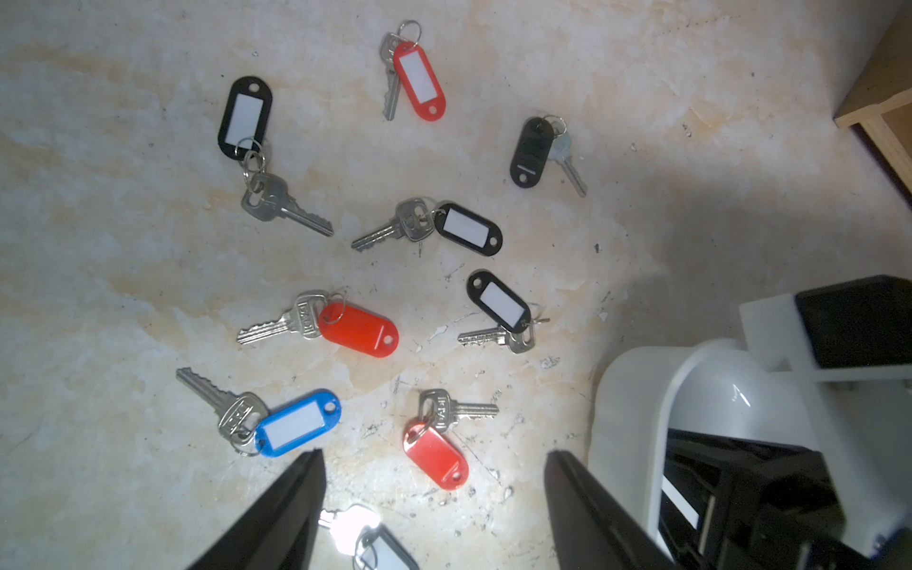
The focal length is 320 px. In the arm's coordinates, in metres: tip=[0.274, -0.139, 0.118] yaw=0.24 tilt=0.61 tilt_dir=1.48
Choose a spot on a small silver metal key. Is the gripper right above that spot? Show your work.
Small silver metal key: at (410, 224)
Spot straight below the gripper: (408, 390)
Error right in the picture ≈ -0.001 m
Error up in the picture ≈ 0.098 m
Picture right, in the arm's axes = (cos(yaw), sin(yaw)) = (cos(0.24), sin(0.24)) = (0.971, 0.238)
Picture up, in the arm's axes = (-sin(yaw), cos(yaw)) = (-0.238, 0.971)
Move = error right · picture right + error up · picture up = -0.001 · (0.971, 0.238) + 0.098 · (-0.238, 0.971) = (-0.024, 0.095) m
New position = tip + move = (0.274, -0.139) + (-0.024, 0.095) = (0.250, -0.044) m
Length of the move = √((-0.024)² + 0.095²) = 0.098 m
Lined up (within 0.02 m)? 0.098 ≥ 0.02, so no
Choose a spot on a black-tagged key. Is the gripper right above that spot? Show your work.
Black-tagged key: at (460, 224)
Spot straight below the gripper: (408, 390)
Error right in the picture ≈ 0.032 m
Error up in the picture ≈ 0.098 m
Picture right, in the arm's axes = (cos(yaw), sin(yaw)) = (cos(0.24), sin(0.24)) = (0.971, 0.238)
Picture up, in the arm's axes = (-sin(yaw), cos(yaw)) = (-0.238, 0.971)
Move = error right · picture right + error up · picture up = 0.032 · (0.971, 0.238) + 0.098 · (-0.238, 0.971) = (0.008, 0.103) m
New position = tip + move = (0.274, -0.139) + (0.008, 0.103) = (0.282, -0.036) m
Length of the move = √(0.008² + 0.103²) = 0.103 m
Lined up (within 0.02 m)? 0.103 ≥ 0.02, so no
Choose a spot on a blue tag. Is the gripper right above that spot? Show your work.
Blue tag: at (308, 418)
Spot straight below the gripper: (408, 390)
Error right in the picture ≈ -0.057 m
Error up in the picture ≈ -0.012 m
Picture right, in the arm's axes = (cos(yaw), sin(yaw)) = (cos(0.24), sin(0.24)) = (0.971, 0.238)
Picture up, in the arm's axes = (-sin(yaw), cos(yaw)) = (-0.238, 0.971)
Move = error right · picture right + error up · picture up = -0.057 · (0.971, 0.238) + (-0.012) · (-0.238, 0.971) = (-0.052, -0.025) m
New position = tip + move = (0.274, -0.139) + (-0.052, -0.025) = (0.222, -0.164) m
Length of the move = √((-0.052)² + (-0.025)²) = 0.058 m
Lined up (within 0.02 m)? 0.058 ≥ 0.02, so no
